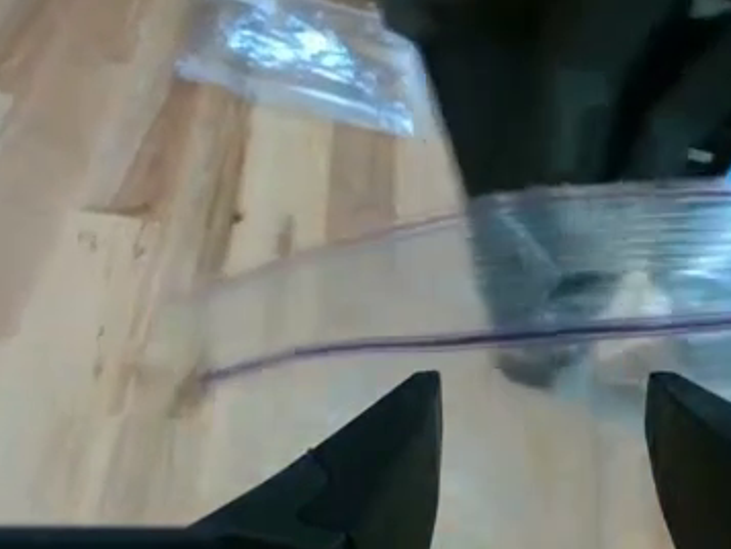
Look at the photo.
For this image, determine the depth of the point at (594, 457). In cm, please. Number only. 34.7
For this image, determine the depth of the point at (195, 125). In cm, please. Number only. 43.0
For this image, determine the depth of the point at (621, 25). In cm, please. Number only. 10.4
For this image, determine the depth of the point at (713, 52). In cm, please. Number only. 11.0
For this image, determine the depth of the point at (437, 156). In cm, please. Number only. 47.3
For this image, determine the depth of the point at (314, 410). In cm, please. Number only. 32.8
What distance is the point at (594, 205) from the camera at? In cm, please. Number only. 11.6
